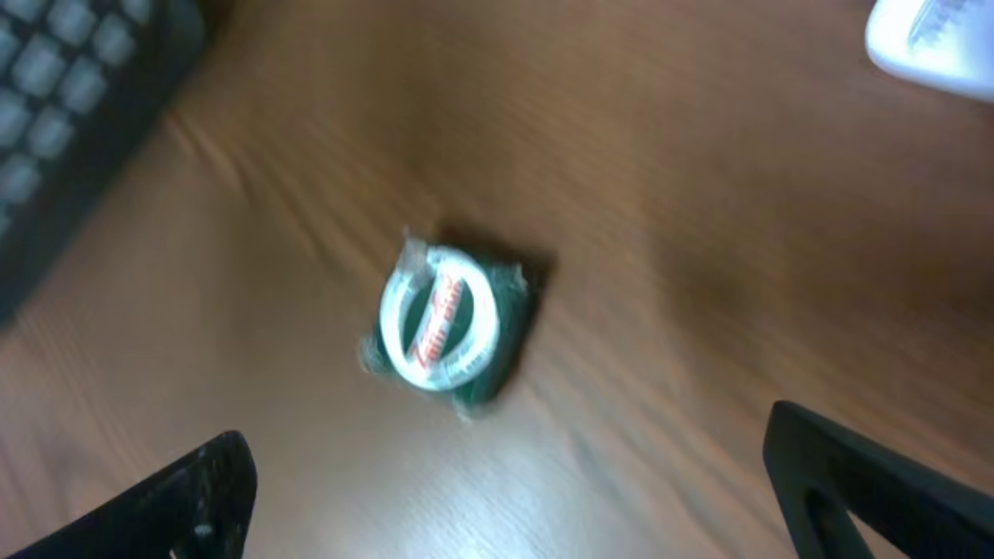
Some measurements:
**Are my finger tips less than 80 mm off from the green packet?**
No

